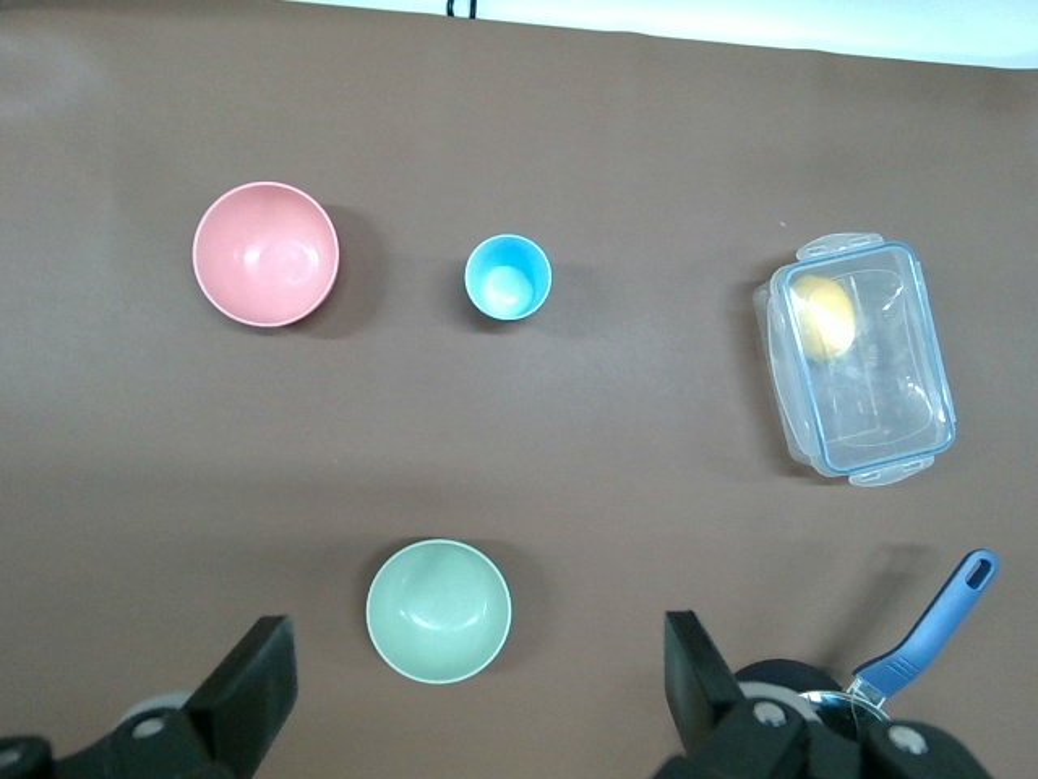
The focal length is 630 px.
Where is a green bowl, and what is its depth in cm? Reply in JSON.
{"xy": [438, 596], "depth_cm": 62.6}
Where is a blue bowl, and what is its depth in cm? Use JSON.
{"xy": [510, 268], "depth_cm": 63.3}
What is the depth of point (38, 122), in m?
0.627
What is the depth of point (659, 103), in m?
0.643
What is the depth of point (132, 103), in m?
0.630
